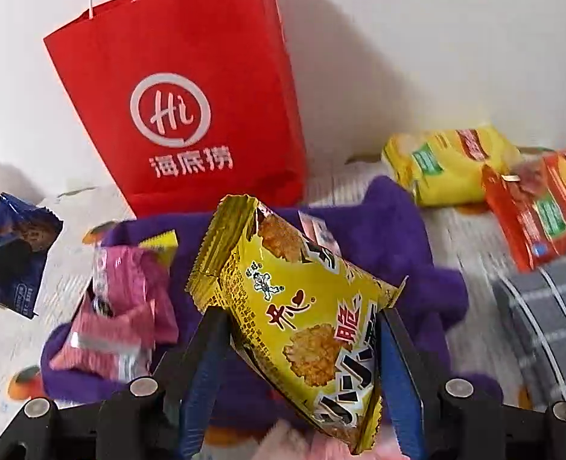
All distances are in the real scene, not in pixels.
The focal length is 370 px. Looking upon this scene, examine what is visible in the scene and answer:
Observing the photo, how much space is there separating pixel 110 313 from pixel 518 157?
1.569 ft

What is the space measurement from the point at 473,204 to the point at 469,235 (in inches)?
2.10

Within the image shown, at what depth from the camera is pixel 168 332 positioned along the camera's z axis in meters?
0.32

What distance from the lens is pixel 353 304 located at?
0.11m

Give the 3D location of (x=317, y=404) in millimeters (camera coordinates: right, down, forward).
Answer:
(9, 50, 97)

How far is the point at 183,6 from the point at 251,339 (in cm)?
28.3

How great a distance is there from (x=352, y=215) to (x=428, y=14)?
263mm

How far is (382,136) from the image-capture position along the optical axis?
0.48 metres

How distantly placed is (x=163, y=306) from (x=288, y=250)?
0.861 feet

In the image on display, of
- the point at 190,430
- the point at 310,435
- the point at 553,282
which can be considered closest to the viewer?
the point at 190,430

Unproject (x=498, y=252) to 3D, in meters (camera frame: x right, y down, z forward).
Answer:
(0.218, 0.024, 0.330)

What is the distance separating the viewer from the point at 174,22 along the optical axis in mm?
275

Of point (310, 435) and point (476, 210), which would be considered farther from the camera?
point (476, 210)

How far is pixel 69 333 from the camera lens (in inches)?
11.85

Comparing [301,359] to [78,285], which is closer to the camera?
[301,359]

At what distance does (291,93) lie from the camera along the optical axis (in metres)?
0.39

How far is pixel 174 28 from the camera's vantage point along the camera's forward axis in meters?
0.28

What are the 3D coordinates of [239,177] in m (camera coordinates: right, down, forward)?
(-0.047, -0.057, 0.401)

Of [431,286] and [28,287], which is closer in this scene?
[28,287]

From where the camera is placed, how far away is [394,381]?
90 mm

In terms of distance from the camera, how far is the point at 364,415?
3.90 inches

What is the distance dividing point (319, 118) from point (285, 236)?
0.40 meters

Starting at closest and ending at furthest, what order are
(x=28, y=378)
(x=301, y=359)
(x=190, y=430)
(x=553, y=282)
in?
(x=190, y=430) → (x=301, y=359) → (x=553, y=282) → (x=28, y=378)
